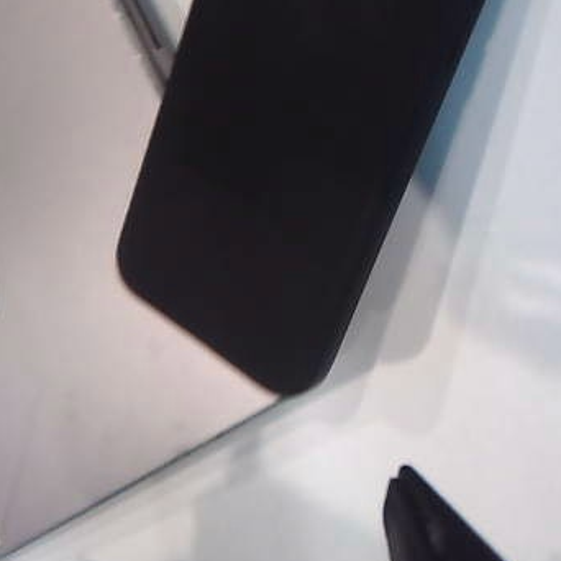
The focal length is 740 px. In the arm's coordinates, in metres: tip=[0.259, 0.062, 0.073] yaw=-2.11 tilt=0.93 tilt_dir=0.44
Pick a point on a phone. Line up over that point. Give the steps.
Phone: at (325, 91)
Where the gripper would land: (549, 336)
Gap right in the image ~ -0.052 m
Gap up in the image ~ 0.058 m
Image right, in the arm's axes = (cos(yaw), sin(yaw)) = (cos(-2.11), sin(-2.11)) = (-0.513, -0.858)
Image up, in the arm's axes = (-sin(yaw), cos(yaw)) = (0.858, -0.513)
Move = gap right * image right + gap up * image up = -0.052 * (-0.513, -0.858) + 0.058 * (0.858, -0.513) = (0.076, 0.015) m
Target = tip + move = (0.259, 0.062) + (0.076, 0.015) = (0.335, 0.077) m
Length of the move = sqrt(0.076**2 + 0.015**2) = 0.077 m
Lined up before moving (within 0.02 m)? 0.077 >= 0.02, so no
